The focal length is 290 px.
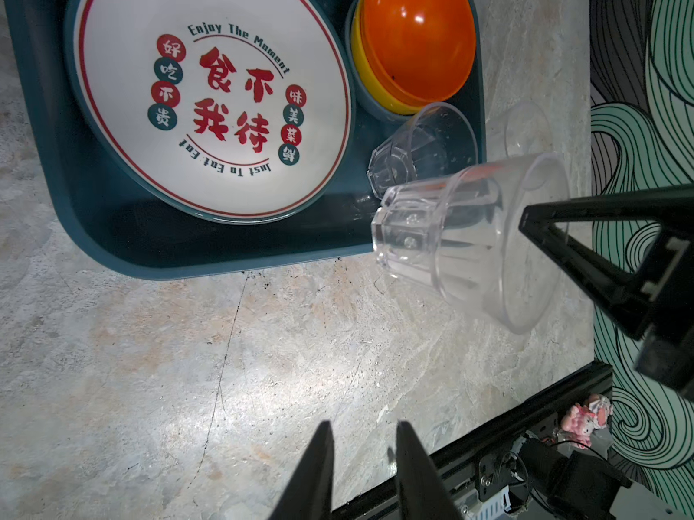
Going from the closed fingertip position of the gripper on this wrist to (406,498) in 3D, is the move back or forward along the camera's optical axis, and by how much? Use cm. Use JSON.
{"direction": "back", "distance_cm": 2.6}

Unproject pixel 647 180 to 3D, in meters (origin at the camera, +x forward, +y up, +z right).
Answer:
(0.508, 0.137, 0.554)

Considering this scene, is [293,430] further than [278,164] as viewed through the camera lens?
Yes

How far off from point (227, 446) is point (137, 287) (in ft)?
0.527

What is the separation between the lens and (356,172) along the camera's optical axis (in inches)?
12.78

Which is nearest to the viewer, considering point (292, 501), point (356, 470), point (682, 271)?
point (292, 501)

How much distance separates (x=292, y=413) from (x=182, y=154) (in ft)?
0.817

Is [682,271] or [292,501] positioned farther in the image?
[682,271]

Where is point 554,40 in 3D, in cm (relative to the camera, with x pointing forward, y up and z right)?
(46.2, 33.3, 33.8)

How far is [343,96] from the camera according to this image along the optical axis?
0.883ft

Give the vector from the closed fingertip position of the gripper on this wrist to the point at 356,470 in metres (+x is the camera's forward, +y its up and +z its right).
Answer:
(0.249, -0.181, 0.008)

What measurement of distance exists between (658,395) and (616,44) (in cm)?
63.0

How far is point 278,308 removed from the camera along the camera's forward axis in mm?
299

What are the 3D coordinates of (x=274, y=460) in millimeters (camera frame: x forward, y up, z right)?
(302, -195, -74)

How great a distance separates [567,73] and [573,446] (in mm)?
601

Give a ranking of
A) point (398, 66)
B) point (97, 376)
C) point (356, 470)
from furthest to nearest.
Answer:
point (356, 470) > point (398, 66) > point (97, 376)

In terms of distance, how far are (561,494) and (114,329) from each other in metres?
0.533

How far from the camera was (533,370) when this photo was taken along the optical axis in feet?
1.564

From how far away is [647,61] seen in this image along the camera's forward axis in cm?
49.3

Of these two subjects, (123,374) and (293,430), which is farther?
(293,430)

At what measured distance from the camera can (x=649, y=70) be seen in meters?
0.492

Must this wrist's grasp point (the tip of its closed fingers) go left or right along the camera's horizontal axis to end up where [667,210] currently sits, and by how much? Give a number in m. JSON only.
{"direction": "right", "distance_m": 0.139}

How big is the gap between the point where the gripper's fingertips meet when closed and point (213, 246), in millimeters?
218

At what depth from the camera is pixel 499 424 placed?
0.441 meters

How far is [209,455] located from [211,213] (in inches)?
8.33

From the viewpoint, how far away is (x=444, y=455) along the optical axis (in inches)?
15.74

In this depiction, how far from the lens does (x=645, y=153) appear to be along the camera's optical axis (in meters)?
0.507
